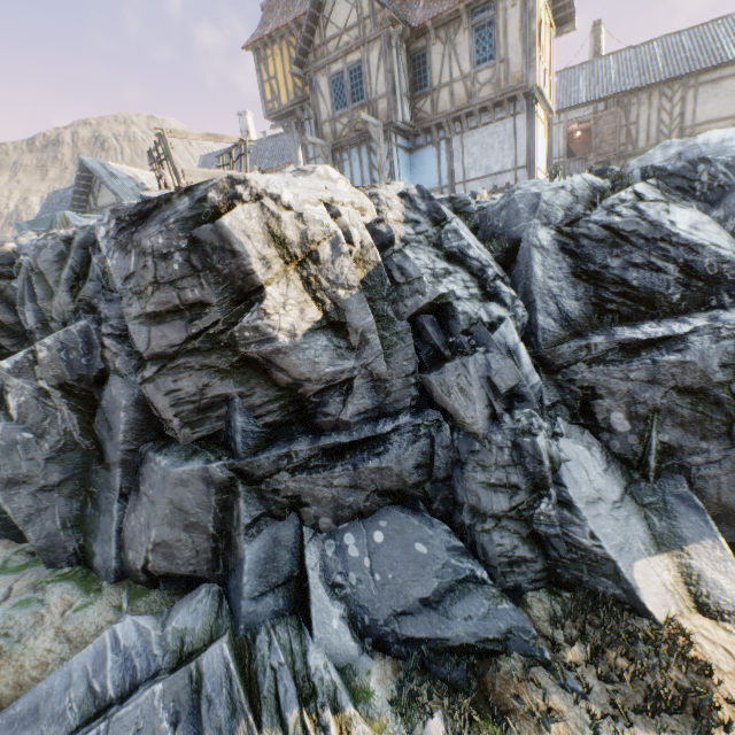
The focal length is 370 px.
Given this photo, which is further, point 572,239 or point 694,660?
point 572,239

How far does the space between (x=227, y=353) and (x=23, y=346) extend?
6116 mm

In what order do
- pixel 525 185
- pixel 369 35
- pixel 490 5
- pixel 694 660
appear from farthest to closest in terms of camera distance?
1. pixel 369 35
2. pixel 490 5
3. pixel 525 185
4. pixel 694 660

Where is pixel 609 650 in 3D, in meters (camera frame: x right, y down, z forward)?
(3.61, 4.23, 5.49)

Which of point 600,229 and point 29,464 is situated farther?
point 600,229

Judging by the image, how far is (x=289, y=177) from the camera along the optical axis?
20.7 feet

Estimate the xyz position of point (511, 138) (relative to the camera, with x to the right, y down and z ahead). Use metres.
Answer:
(5.33, -8.47, 13.59)

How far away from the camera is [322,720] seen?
4680 mm

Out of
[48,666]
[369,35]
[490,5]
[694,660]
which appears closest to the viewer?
[694,660]

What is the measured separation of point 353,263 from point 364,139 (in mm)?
11372

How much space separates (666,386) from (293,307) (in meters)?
7.08

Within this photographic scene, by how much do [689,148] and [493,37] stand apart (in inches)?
290

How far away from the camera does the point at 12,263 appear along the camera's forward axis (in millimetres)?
7887

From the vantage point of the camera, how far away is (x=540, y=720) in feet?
16.0

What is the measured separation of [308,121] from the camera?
18484 millimetres

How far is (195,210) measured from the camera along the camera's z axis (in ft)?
19.1

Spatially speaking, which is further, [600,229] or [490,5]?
[490,5]

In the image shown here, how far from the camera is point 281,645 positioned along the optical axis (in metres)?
5.71

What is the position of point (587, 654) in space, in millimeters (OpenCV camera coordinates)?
(3207, 4179, 5359)

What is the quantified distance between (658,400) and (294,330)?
6946mm

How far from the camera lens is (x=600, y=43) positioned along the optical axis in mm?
23344

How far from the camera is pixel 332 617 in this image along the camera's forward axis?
19.7ft

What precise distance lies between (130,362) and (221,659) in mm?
4956
